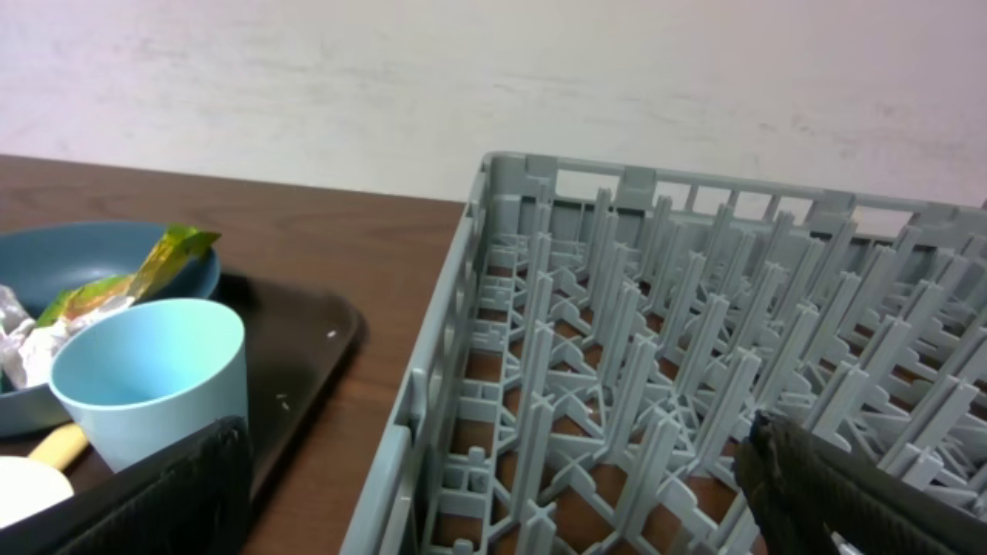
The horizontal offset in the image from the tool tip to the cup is 0.176 m to the left.
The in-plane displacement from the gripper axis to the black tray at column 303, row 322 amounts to 0.147 m to the left and 0.125 m down.
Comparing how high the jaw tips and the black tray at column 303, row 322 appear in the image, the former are lower.
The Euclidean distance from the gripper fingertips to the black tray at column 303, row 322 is 0.328 m.
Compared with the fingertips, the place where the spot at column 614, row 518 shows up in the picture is lower.
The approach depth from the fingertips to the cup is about 0.139 m.
